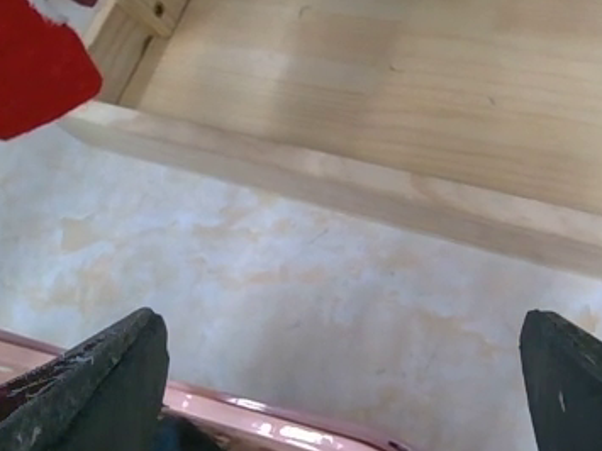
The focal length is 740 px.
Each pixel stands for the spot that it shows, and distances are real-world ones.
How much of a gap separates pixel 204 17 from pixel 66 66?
319 millimetres

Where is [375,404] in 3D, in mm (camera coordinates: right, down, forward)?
(42, 99, 405)

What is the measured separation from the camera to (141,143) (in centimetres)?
49.7

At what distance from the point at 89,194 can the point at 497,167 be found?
0.296 meters

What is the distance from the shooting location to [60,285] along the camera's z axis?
20.70 inches

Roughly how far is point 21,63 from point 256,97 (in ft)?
0.907

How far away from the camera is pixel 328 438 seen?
9.15 inches

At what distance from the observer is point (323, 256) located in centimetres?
45.3

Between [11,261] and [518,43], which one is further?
[11,261]

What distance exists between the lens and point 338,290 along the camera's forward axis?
441 mm

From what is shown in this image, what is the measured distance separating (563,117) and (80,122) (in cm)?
31.8

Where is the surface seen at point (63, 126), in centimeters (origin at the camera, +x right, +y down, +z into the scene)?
(-17.2, -7.3, 55.2)

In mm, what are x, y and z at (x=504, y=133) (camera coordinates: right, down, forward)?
(123, -56, 433)

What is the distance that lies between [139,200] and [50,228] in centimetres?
7.5

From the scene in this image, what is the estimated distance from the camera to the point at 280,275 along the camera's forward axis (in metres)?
0.460

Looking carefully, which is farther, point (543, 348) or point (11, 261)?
point (11, 261)

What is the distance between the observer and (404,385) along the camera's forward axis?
1.323ft

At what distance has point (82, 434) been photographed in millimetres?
105

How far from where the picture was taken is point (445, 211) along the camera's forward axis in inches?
15.16

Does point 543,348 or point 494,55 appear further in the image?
point 494,55

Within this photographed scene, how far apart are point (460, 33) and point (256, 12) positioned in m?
0.159

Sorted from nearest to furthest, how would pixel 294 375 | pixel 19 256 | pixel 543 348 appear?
pixel 543 348
pixel 294 375
pixel 19 256

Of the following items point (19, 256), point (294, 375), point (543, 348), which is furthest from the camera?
point (19, 256)
